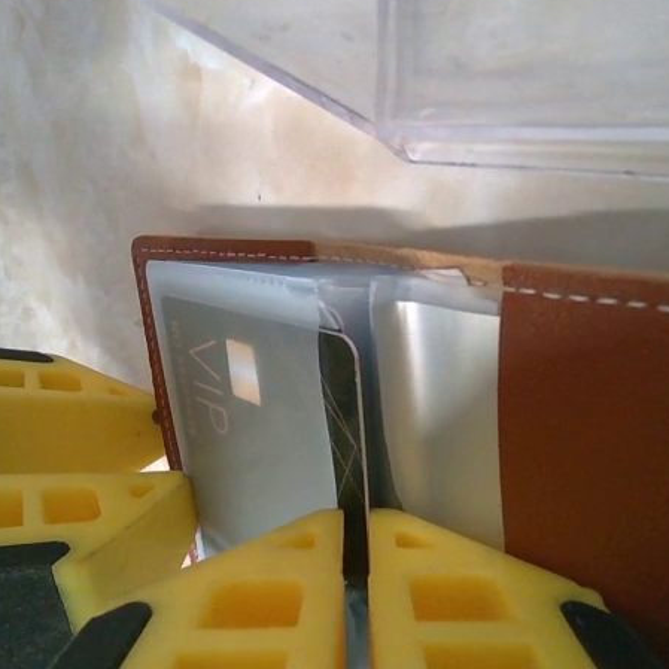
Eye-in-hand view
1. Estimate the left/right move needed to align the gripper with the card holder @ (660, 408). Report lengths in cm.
3.0 centimeters right
